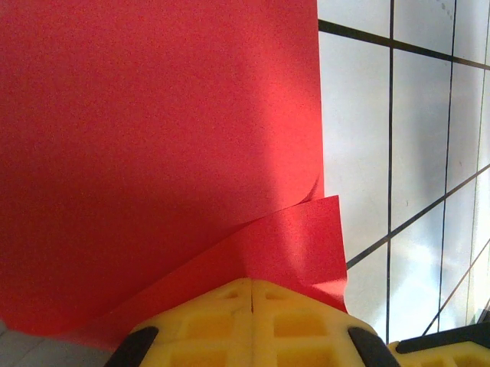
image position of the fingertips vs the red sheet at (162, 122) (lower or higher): lower
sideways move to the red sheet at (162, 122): 2.0 centimeters to the left
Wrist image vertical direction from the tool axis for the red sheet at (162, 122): up
